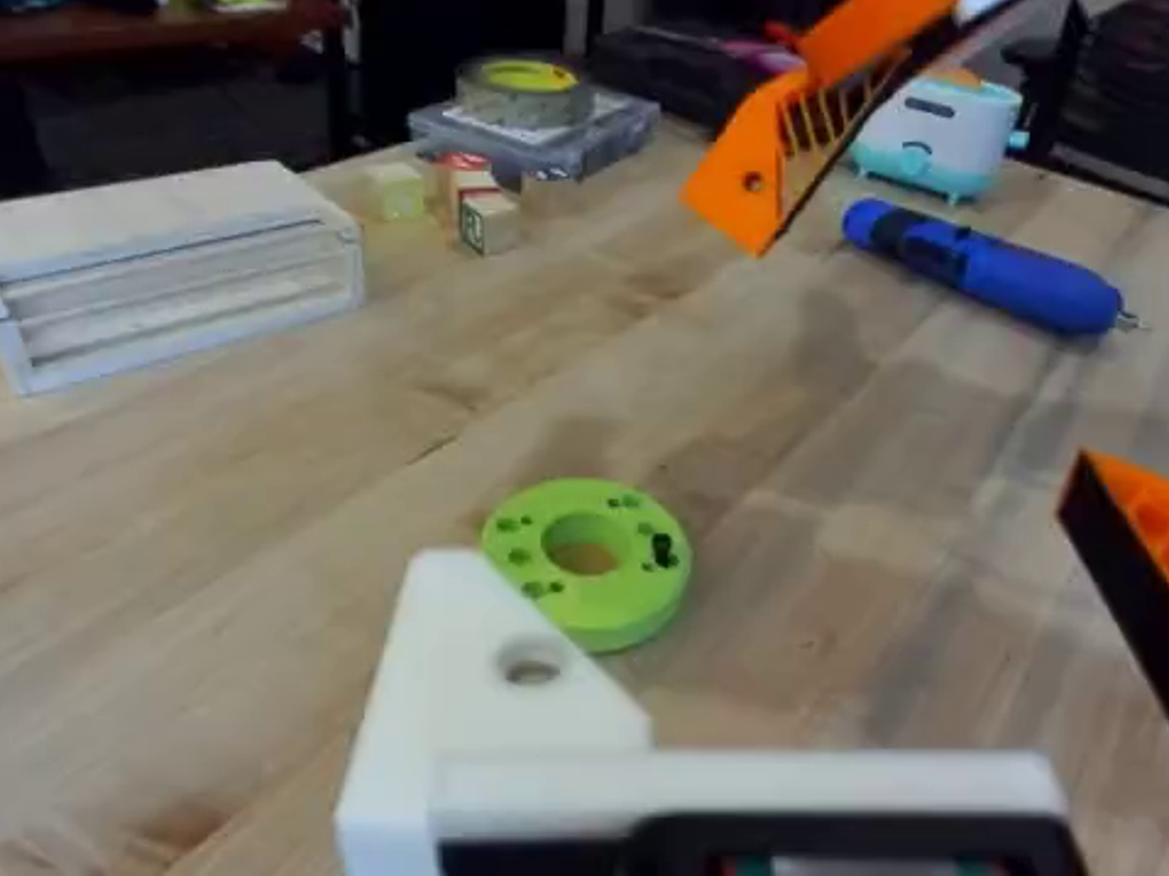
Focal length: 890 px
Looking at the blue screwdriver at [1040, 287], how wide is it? ~4cm
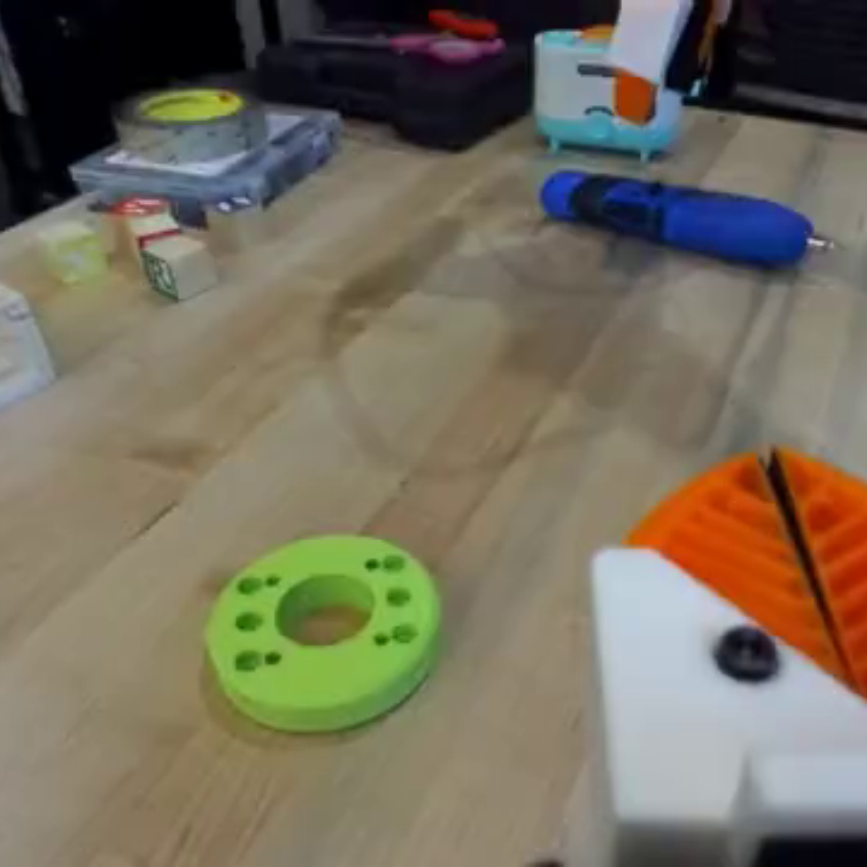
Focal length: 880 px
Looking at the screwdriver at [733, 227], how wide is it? ~4cm
